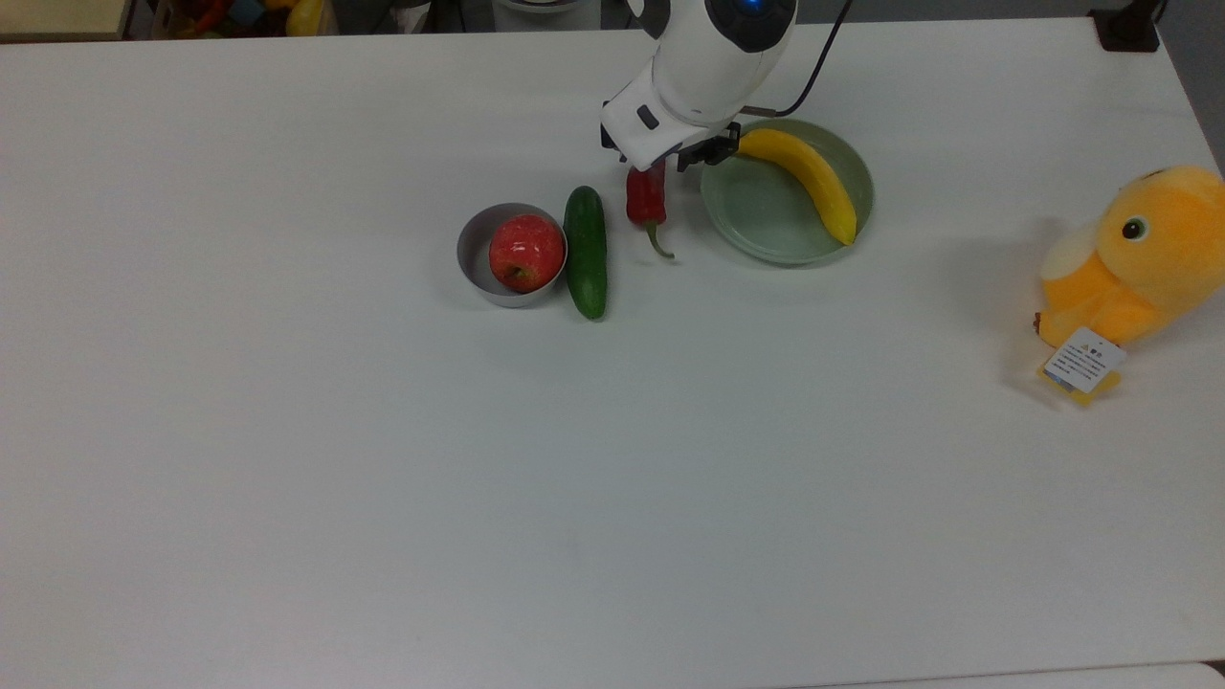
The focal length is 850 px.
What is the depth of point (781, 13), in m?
0.598
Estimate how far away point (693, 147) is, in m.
0.806
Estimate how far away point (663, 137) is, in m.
0.724
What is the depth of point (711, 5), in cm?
58.9
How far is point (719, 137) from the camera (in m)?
0.845
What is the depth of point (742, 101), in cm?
70.9
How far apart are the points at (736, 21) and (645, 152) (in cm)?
15.9
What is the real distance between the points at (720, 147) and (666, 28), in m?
0.218
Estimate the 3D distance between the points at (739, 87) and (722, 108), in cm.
4.8
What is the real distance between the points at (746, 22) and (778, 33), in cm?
2.6
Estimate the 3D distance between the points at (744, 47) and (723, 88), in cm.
5.0
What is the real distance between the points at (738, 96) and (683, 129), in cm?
6.7
